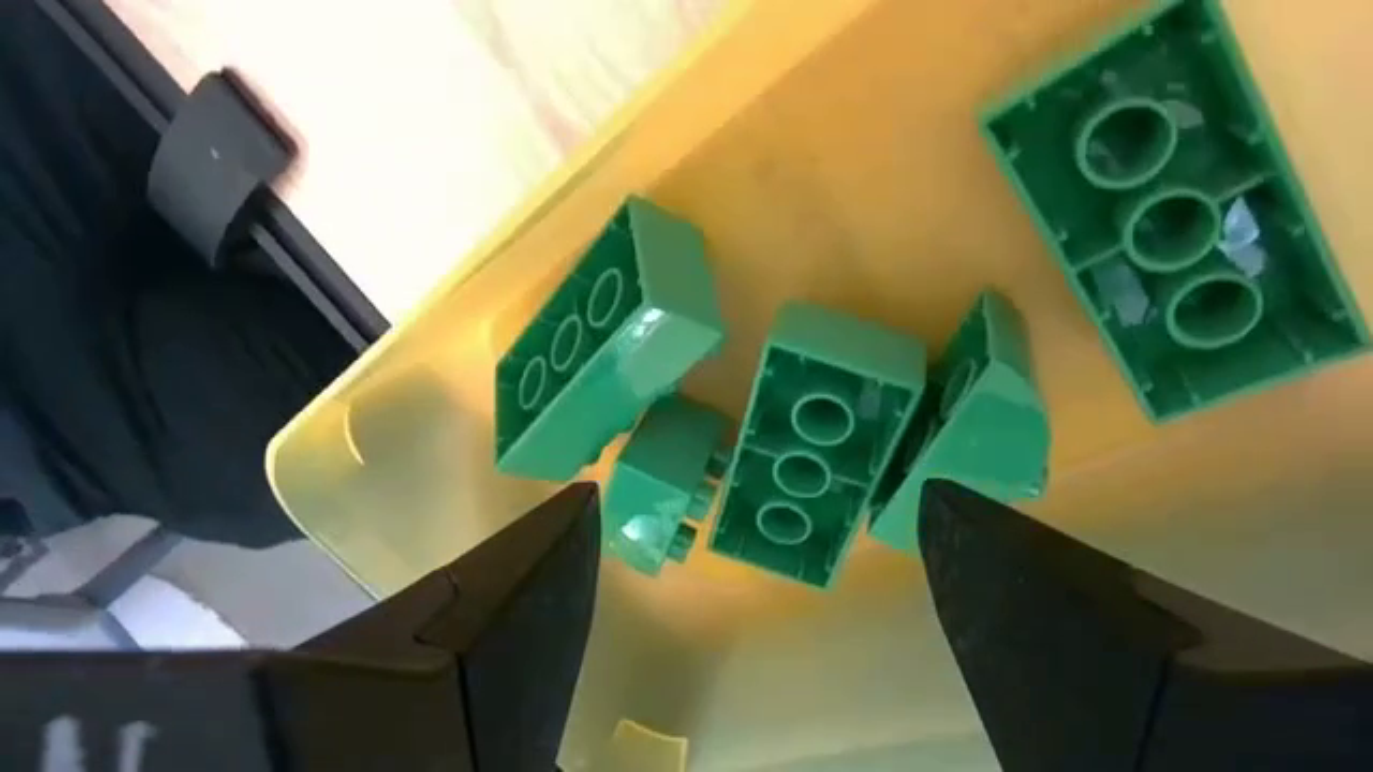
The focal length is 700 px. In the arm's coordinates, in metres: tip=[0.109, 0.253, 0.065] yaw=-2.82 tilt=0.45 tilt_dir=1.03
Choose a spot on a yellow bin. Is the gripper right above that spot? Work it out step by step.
Yellow bin: at (799, 138)
Where the gripper would land: (813, 373)
Error right in the image ≈ -0.013 m
Error up in the image ≈ 0.037 m
Image right, in the arm's axes = (cos(yaw), sin(yaw)) = (cos(-2.82), sin(-2.82)) = (-0.949, -0.316)
Image up, in the arm's axes = (-sin(yaw), cos(yaw)) = (0.316, -0.949)
Move = error right × image right + error up × image up = -0.013 × (-0.949, -0.316) + 0.037 × (0.316, -0.949) = (0.024, -0.031) m
New position = tip + move = (0.109, 0.253) + (0.024, -0.031) = (0.133, 0.222) m
Length of the move = √(0.024² + (-0.031)²) = 0.039 m
Lined up (within 0.02 m)? 0.039 ≥ 0.02, so no
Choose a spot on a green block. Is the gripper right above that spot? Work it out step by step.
Green block: at (1138, 146)
Where the gripper would land: (813, 373)
Error right in the image ≈ 0.043 m
Error up in the image ≈ 0.048 m
Image right, in the arm's axes = (cos(yaw), sin(yaw)) = (cos(-2.82), sin(-2.82)) = (-0.949, -0.316)
Image up, in the arm's axes = (-sin(yaw), cos(yaw)) = (0.316, -0.949)
Move = error right × image right + error up × image up = 0.043 × (-0.949, -0.316) + 0.048 × (0.316, -0.949) = (-0.026, -0.059) m
New position = tip + move = (0.109, 0.253) + (-0.026, -0.059) = (0.083, 0.194) m
Length of the move = √((-0.026)² + (-0.059)²) = 0.064 m
Lined up (within 0.02 m)? 0.064 ≥ 0.02, so no
